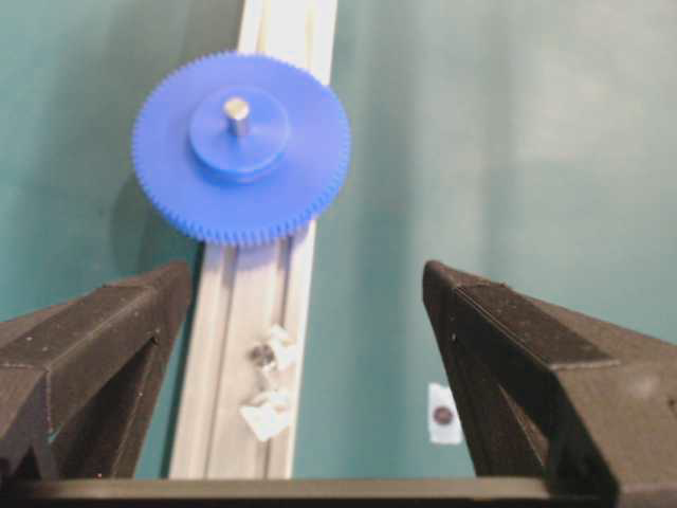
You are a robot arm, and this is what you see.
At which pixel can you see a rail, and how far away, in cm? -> 238,350, 35 cm
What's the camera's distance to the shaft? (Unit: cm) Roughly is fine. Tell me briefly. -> Measured from the camera, the shaft is 34 cm away.
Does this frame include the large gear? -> yes
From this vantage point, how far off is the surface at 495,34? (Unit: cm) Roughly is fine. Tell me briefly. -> Looking through the camera, the surface at 495,34 is about 47 cm away.
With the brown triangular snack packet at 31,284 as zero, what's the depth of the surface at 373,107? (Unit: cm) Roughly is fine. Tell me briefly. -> I can't answer that: there isn't a brown triangular snack packet in the photo.
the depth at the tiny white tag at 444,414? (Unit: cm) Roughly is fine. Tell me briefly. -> The z-distance from the camera to the tiny white tag at 444,414 is 36 cm.
